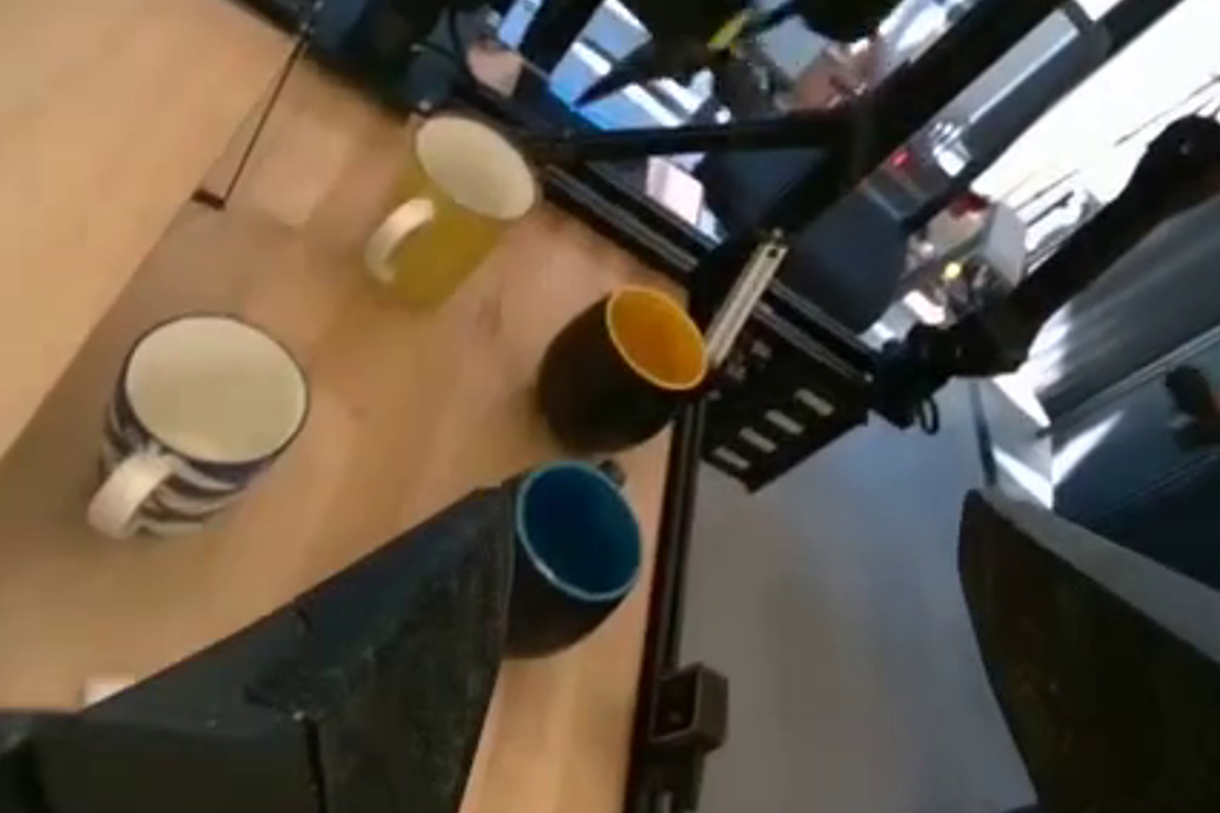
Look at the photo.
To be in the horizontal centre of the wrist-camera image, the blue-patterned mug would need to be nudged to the right.
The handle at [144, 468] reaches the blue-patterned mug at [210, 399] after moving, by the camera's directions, 16 mm to the right, 29 mm up and 28 mm forward.
